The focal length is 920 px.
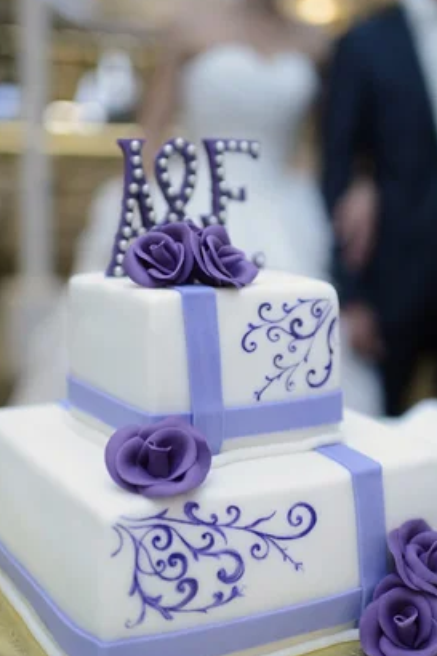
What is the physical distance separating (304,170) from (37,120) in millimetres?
2052

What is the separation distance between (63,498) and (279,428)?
228mm

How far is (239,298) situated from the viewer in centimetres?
91

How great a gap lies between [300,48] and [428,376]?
3130 mm

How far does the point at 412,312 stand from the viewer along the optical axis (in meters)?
2.16

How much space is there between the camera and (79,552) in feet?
2.67

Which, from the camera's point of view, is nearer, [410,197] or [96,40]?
[410,197]

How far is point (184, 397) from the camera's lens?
2.91 ft

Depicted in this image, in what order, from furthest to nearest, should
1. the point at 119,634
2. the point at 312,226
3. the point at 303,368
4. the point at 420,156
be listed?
the point at 312,226 > the point at 420,156 > the point at 303,368 > the point at 119,634

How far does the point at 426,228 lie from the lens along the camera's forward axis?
6.92ft

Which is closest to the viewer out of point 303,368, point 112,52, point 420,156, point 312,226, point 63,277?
point 303,368

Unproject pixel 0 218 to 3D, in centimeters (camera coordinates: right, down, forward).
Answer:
(-172, -87, 738)

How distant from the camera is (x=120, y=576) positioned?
78 centimetres

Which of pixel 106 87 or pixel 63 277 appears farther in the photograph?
pixel 106 87

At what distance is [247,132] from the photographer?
258cm

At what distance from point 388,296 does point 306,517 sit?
1378 mm

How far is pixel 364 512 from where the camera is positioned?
0.89 metres

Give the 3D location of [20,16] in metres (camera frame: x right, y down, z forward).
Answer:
(-0.95, -1.49, 4.45)

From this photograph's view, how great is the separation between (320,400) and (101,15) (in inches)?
283

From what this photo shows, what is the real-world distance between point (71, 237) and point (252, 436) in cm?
662

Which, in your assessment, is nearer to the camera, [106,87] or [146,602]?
[146,602]

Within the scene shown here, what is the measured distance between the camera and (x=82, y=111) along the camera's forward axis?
8004 mm

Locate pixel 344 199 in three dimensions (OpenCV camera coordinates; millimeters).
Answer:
(284, -289, 2062)
